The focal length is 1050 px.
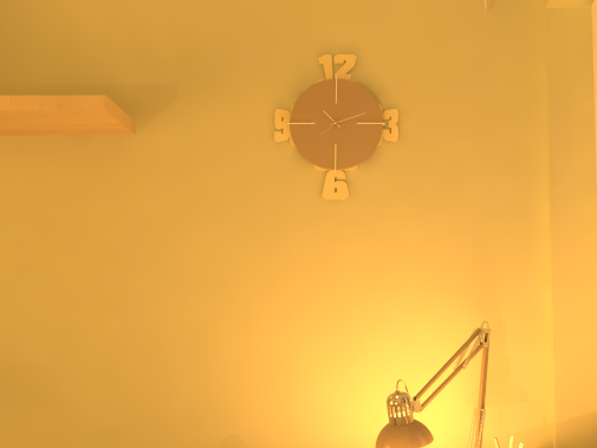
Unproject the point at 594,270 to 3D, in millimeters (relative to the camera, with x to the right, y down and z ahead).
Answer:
(819, 129, 2853)

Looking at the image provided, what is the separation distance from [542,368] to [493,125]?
2.31 feet

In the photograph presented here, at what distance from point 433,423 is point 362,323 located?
1.12 ft

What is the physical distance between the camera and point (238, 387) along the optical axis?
297 cm

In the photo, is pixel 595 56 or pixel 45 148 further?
pixel 45 148

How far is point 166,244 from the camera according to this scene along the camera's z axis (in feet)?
10.0

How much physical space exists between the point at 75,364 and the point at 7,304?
0.86 ft

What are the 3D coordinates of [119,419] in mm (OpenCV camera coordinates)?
(-493, 542, 2998)

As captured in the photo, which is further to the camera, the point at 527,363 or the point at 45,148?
the point at 45,148

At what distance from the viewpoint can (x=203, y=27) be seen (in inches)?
123

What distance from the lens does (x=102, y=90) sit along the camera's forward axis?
3139 mm

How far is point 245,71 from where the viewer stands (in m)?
3.10

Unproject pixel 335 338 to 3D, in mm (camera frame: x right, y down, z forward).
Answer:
(104, 322, 2961)

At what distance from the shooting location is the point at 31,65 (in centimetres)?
317

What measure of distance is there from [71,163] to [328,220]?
2.51 ft

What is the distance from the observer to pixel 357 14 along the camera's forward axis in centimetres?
309

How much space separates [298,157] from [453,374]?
2.60 ft

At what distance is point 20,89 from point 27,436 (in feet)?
3.28

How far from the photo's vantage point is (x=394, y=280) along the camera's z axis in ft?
9.73

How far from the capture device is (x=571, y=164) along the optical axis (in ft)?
9.52

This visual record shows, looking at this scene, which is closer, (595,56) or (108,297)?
(595,56)
